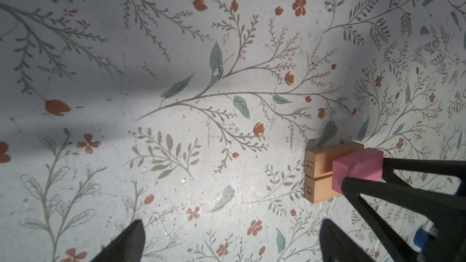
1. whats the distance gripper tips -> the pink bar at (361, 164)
15.2 cm
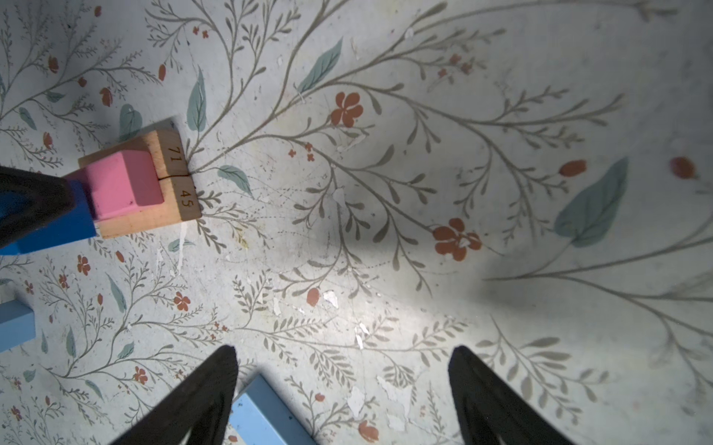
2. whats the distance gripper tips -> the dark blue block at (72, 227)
15.6 cm
